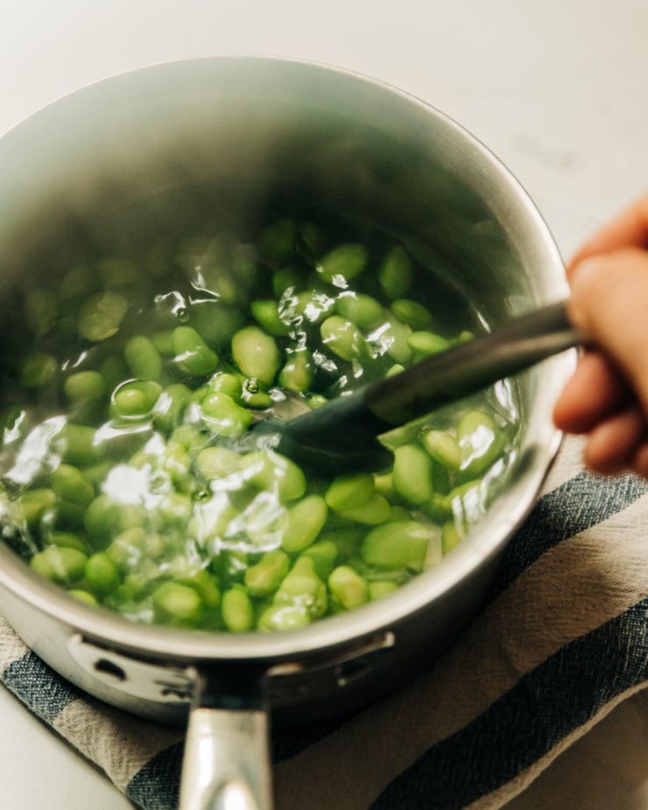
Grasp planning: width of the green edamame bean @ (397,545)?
0.5 in.
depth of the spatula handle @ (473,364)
10.9 in.
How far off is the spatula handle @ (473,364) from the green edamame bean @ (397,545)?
3.0 in.
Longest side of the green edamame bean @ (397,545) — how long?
0.7 in.
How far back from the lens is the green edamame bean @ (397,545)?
13.3 in.
